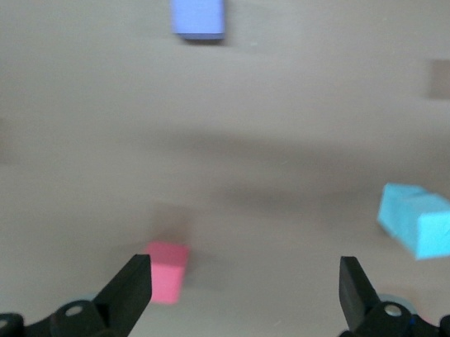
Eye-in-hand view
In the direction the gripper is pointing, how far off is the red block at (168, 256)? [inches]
roughly 12in

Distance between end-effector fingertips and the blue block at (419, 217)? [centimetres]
roughly 32cm

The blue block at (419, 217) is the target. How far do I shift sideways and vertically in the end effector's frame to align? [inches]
right 8in, then down 2in

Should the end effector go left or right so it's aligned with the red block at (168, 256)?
left

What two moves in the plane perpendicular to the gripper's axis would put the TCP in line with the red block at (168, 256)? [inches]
left 5in, then down 5in

